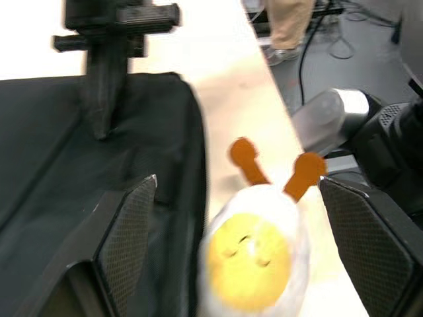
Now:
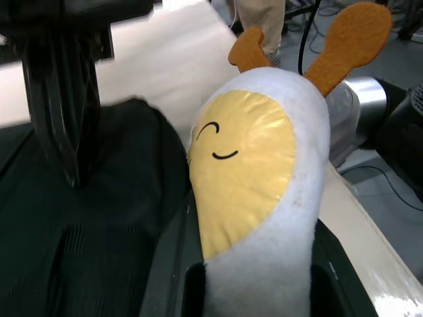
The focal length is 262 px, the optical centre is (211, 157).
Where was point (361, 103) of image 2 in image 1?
[345, 111]
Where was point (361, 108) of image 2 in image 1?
[345, 115]
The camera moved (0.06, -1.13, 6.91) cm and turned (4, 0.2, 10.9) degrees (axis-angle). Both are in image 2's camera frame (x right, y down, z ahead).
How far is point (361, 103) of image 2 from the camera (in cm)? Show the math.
Match in image 1: (345, 111)
Lens distortion: small
Without the rotation = (345, 111) rotated by (-4, -0.2, -10.9) degrees = (333, 106)
Disparity in x = 333 - 361 = -28 px
Pixels from centre = 333 - 211 = 122 px
Depth = (focal length × move right - pixels from centre × move ahead) / disparity = (262 × 0.06 - 122 × 6.91) / (-28) = (15.72 - 843.02) / (-28) = -827.3 / (-28) = 29.5 cm
